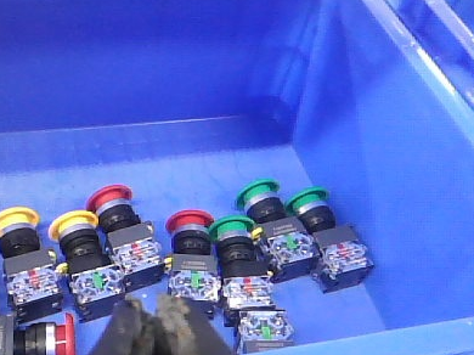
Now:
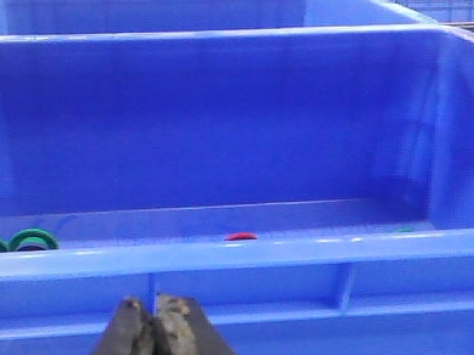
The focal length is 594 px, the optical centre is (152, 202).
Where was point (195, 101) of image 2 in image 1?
[67, 31]
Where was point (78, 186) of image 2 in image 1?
out of view
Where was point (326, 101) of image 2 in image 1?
[206, 30]
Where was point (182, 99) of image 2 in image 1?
[53, 29]
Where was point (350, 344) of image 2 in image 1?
out of view
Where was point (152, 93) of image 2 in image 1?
[18, 23]
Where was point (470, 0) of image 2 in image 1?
out of view
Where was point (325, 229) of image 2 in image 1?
[197, 156]
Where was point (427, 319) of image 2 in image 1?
out of view
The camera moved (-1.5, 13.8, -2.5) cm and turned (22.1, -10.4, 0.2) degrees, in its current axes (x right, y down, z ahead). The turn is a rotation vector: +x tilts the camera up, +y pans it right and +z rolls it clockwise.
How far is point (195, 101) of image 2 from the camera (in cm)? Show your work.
In image 1: (67, 31)
Lens distortion: small
With the camera's turn undone = (67, 31) rotated by (-22.1, 10.4, -0.2) degrees = (178, 266)
Parallax in y = 266 − 101 = 165 px
Pixels from centre = 266 − 202 = 64 px
Depth = (focal length × move down − pixels from centre × move ahead) / parallax = (594 × 13.8 − 64 × (-2.5)) / 165 = (8197.2 − (-160)) / 165 = 8357.2 / 165 = 50.6 cm
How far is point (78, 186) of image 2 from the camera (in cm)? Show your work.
In image 1: out of view, so can't triangulate
Depth ≈ 53.2 cm
